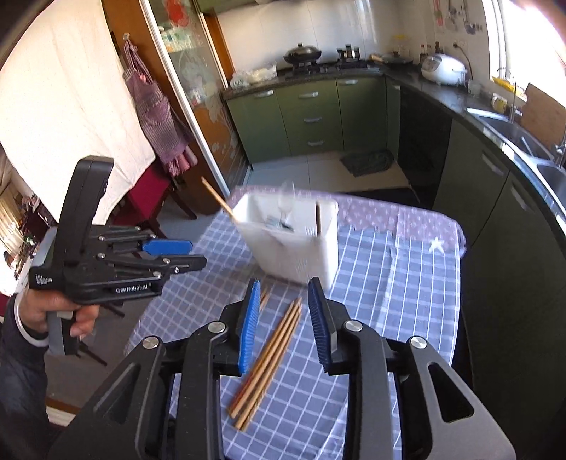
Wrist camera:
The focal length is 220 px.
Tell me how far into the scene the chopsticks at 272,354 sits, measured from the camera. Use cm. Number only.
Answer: 31.1
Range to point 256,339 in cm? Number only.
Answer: 33.5
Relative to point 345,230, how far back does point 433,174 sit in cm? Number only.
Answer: 53.5
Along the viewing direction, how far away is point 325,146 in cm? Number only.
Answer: 178.9
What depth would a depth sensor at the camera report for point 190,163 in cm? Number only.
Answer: 133.3
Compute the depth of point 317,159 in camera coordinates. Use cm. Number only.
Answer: 190.8
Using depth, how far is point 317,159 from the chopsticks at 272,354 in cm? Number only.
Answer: 185.2
